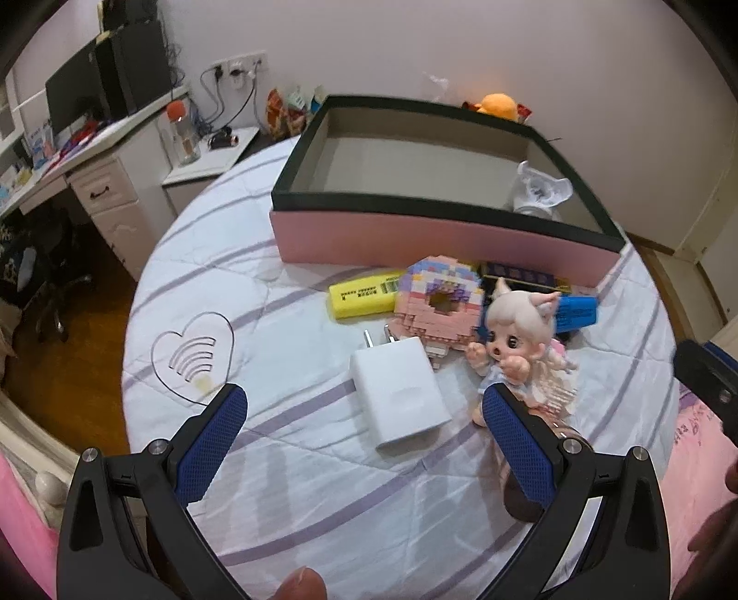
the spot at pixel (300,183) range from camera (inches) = 8.6
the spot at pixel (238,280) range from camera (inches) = 7.5
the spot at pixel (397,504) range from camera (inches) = 4.6
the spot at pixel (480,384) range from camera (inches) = 6.1
